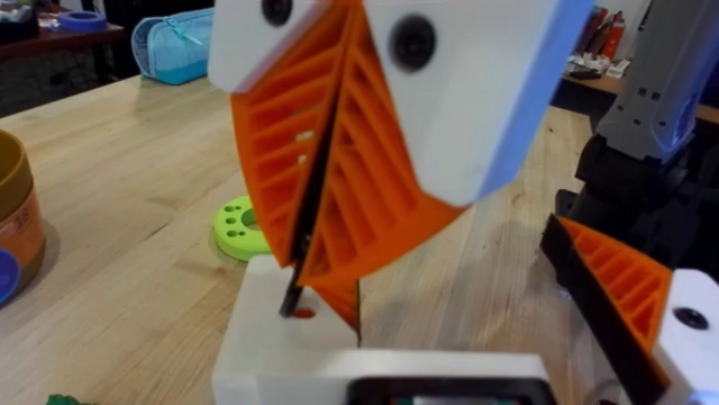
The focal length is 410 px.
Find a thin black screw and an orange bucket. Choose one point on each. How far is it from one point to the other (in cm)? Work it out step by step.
Thin black screw: pixel (292, 296), depth ≈ 15.6 cm
Orange bucket: pixel (17, 214), depth ≈ 29.3 cm
Gap in the image plane ≈ 22.1 cm
Depth gap = 29.3 - 15.6 = 13.7 cm
Total distance = sqrt(gap in the image plane^2 + depth gap^2) = sqrt(22.1^2 + 13.7^2) = 26.0 cm
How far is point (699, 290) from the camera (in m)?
0.178
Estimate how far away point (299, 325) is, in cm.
15.9
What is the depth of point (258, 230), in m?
0.426
